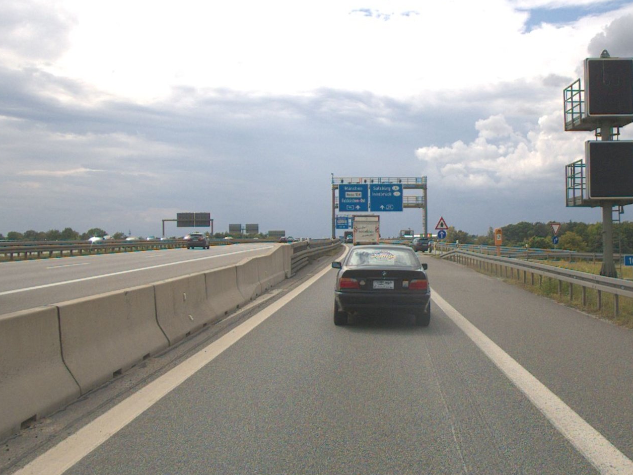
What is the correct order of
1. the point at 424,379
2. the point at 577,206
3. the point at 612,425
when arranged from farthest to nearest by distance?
the point at 577,206, the point at 424,379, the point at 612,425

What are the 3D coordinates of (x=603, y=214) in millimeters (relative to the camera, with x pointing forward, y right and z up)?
(22855, 8271, 628)

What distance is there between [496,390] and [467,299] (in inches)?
476

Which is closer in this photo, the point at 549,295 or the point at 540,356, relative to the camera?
the point at 540,356

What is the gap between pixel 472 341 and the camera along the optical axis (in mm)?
12017

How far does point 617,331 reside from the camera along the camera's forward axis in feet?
44.3

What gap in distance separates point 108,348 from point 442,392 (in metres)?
3.67

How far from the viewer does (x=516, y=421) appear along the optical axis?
22.3ft

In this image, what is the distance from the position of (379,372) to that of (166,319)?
3.86m

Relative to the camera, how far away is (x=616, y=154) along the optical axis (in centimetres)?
2263

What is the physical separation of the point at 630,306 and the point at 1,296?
1495cm

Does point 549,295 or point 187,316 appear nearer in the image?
point 187,316

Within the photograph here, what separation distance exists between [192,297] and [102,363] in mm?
4808

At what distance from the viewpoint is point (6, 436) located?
619 centimetres

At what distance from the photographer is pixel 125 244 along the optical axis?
2649 inches

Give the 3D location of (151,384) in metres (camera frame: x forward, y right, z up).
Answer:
(8.44, -1.66, -1.42)

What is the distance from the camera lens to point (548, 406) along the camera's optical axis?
731 centimetres

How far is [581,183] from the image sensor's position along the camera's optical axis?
23.1m

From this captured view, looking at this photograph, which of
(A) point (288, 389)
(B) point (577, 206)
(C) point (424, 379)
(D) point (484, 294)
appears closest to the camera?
(A) point (288, 389)

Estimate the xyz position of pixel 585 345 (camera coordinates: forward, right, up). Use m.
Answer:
(11.47, 3.88, -1.50)

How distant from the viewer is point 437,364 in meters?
9.82

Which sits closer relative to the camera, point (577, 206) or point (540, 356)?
point (540, 356)

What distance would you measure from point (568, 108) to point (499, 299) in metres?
7.95
